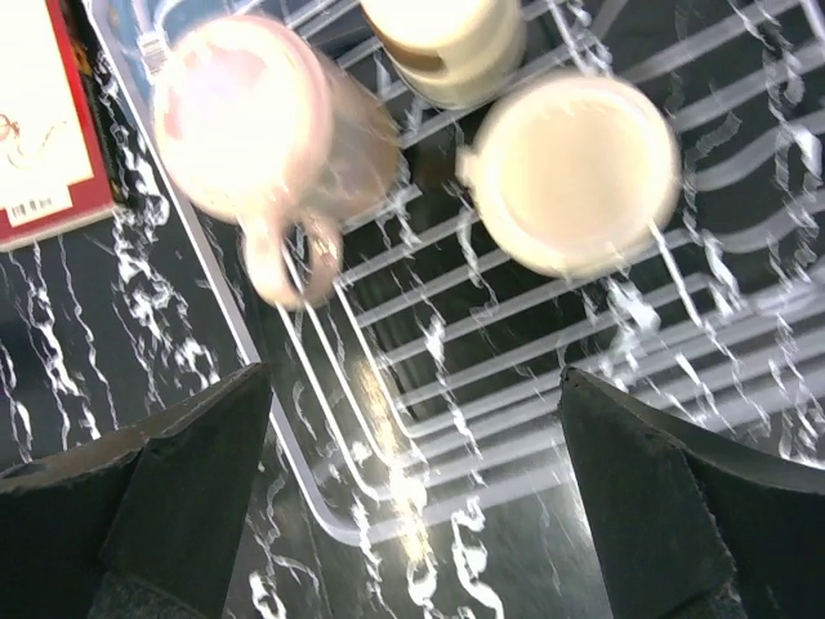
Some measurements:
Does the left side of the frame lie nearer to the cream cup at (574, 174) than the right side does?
no
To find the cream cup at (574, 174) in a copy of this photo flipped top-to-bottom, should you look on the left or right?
right
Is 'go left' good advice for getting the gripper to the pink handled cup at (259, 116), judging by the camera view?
yes
